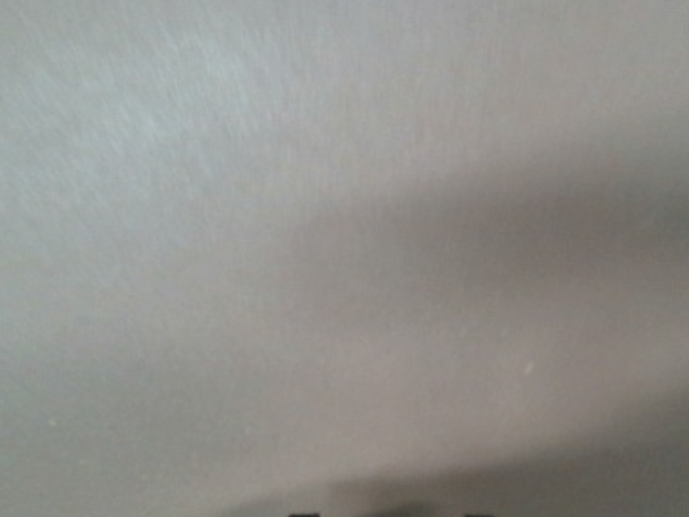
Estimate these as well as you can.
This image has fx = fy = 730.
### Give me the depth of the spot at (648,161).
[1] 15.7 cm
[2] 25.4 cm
[1]

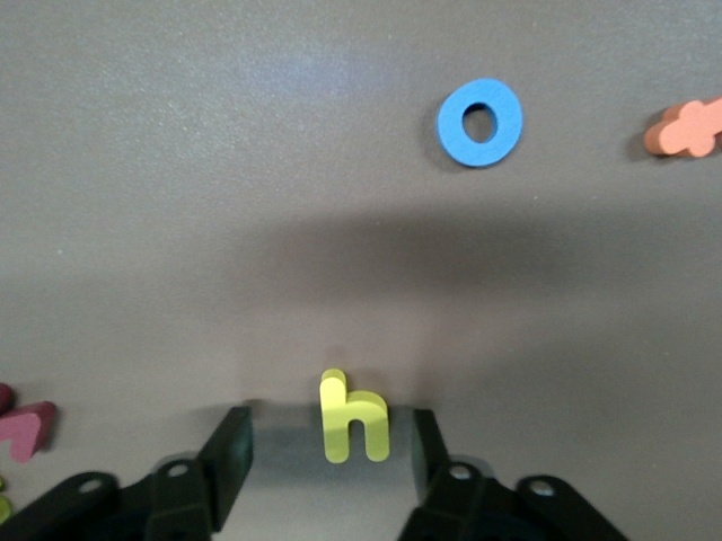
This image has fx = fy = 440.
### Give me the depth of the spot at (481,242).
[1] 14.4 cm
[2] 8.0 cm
[1]

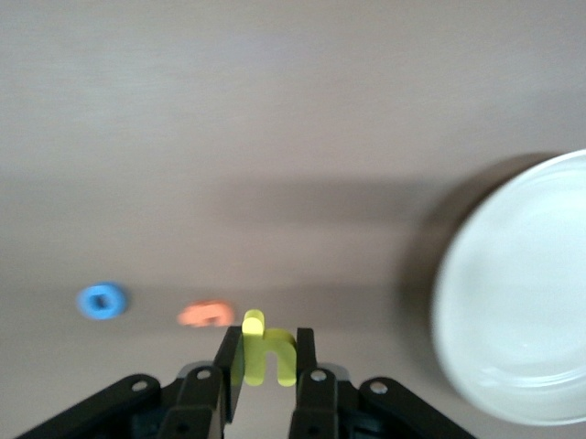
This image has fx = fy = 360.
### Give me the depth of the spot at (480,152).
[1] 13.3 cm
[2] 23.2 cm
[2]

